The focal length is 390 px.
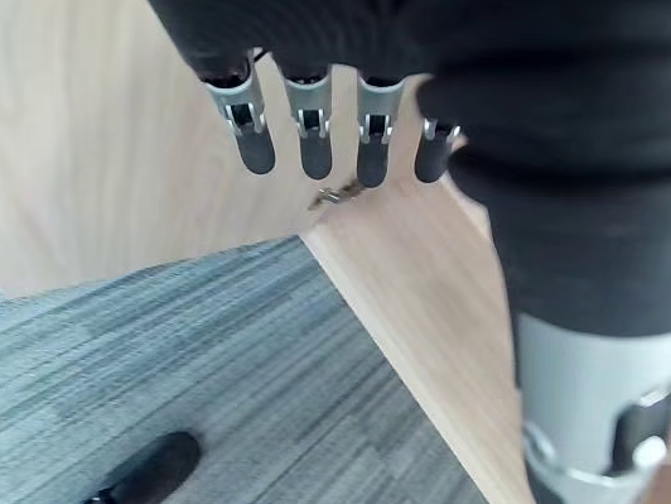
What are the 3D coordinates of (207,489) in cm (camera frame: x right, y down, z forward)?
(-15.4, 28.5, 46.7)

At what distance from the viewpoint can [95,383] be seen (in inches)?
18.22

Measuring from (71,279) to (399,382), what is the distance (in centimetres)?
48.0

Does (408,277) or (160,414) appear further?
(408,277)

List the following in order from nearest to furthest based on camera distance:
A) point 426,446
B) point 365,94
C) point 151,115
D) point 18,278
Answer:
point 365,94, point 151,115, point 18,278, point 426,446

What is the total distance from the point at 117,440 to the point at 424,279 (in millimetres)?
463

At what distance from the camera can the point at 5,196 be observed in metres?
0.292

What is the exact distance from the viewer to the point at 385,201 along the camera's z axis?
2.140 feet

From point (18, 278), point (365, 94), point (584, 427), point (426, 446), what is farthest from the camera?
point (426, 446)

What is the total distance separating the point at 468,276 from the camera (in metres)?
0.643

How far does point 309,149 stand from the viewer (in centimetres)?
18.4

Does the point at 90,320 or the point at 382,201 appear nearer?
the point at 90,320

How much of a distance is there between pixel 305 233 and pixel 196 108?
1.191 feet

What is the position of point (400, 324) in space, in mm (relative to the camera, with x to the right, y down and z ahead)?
(98, 109, 596)

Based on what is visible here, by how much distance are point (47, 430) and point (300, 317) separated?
33.4cm

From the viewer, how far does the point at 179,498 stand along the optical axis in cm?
45.2

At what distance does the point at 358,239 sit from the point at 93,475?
1.471 ft

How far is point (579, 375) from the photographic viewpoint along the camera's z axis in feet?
0.216

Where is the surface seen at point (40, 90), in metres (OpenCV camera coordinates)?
(-0.180, -0.099, 0.241)

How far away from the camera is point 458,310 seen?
61.9 cm

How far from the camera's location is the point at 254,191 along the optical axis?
1.630ft

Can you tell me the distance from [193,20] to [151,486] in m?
0.500
